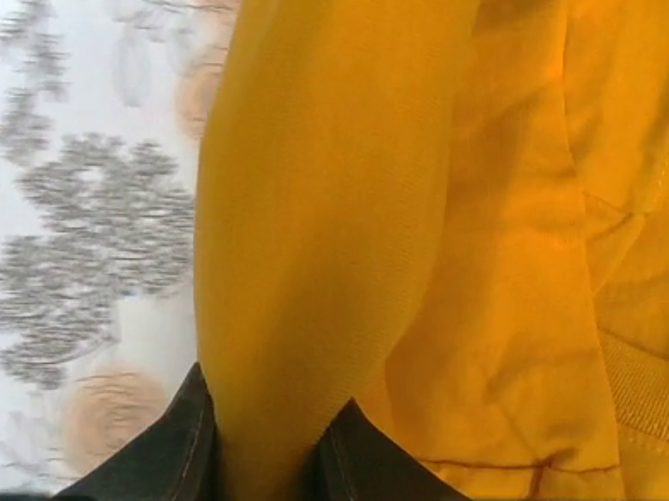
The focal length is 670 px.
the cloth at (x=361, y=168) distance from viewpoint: 10.4cm
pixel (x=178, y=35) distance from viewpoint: 19.6cm
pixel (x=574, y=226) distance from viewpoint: 18.2cm
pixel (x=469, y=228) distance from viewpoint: 17.8cm
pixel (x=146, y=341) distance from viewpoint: 19.9cm
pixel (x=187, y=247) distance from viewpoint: 19.7cm
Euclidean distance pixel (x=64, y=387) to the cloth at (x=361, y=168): 14.4cm
